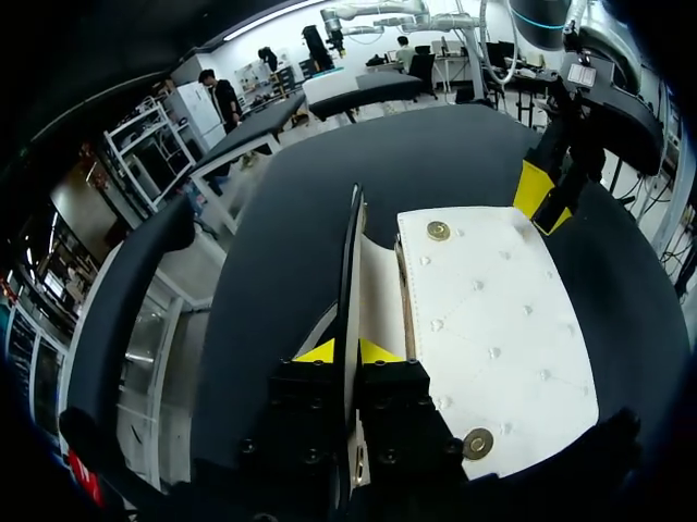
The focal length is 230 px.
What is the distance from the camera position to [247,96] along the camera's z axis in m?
4.256

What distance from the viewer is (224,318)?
0.277 metres

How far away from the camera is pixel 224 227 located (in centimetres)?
222.1

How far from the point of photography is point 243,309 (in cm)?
27.6

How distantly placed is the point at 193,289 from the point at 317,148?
1780mm

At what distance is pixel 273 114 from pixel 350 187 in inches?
64.36

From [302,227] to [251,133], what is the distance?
4.226ft

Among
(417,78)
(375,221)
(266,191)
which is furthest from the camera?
(417,78)

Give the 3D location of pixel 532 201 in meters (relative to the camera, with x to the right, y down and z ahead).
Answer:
(0.155, -0.049, 0.145)

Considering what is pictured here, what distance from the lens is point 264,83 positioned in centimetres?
403.2

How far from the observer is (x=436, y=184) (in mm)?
322

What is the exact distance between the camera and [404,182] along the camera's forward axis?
0.348 metres

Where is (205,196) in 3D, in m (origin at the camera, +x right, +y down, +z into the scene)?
(-1.027, -0.454, 1.387)

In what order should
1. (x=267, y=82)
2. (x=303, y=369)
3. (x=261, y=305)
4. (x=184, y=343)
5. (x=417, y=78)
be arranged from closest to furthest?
(x=303, y=369) < (x=261, y=305) < (x=417, y=78) < (x=184, y=343) < (x=267, y=82)

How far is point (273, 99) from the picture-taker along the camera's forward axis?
4118 millimetres

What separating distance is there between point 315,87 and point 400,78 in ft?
1.891

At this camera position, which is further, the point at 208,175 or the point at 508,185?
the point at 208,175

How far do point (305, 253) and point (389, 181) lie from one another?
18.2 centimetres

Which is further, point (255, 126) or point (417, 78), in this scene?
point (255, 126)

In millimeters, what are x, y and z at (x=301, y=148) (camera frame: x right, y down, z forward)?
(-138, -327, 615)

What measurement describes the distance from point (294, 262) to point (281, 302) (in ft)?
0.202

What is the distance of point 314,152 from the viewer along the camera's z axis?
55.5 centimetres

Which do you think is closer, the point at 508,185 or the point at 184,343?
the point at 508,185
